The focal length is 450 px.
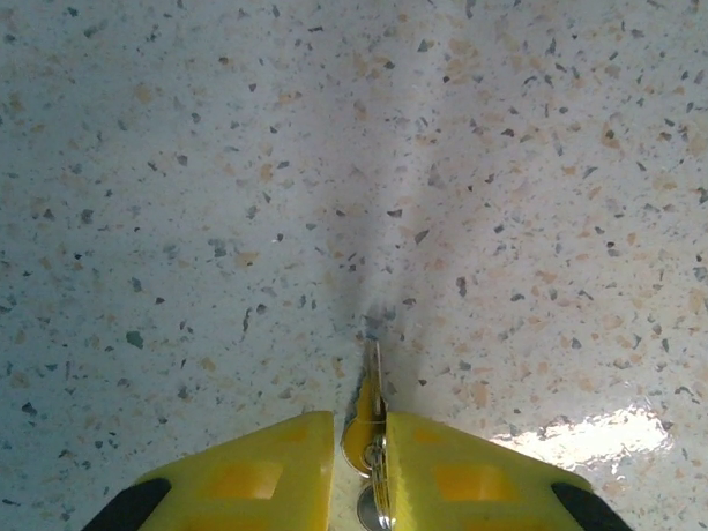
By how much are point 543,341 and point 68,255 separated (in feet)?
0.351

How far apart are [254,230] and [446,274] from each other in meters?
0.043

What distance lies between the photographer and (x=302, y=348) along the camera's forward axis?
0.326 ft

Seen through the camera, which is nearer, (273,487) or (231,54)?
(273,487)

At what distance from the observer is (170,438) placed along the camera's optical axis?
9.9 cm

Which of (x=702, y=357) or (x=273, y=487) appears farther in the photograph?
(x=702, y=357)

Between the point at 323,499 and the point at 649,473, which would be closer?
the point at 323,499

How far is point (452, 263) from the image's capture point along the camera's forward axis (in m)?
0.100

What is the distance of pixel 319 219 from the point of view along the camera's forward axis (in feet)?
0.325

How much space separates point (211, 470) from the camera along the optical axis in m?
0.067

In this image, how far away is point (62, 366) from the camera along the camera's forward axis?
0.098 meters

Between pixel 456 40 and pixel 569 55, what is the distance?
0.085 ft

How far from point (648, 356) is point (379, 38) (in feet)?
0.308

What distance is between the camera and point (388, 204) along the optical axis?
0.100 m

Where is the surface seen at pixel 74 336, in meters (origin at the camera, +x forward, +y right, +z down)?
(0.098, -0.062, 0.016)

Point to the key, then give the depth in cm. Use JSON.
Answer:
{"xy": [372, 379], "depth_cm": 9.9}

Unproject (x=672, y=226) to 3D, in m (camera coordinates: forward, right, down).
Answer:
(0.101, 0.073, -0.009)

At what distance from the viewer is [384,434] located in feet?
0.322
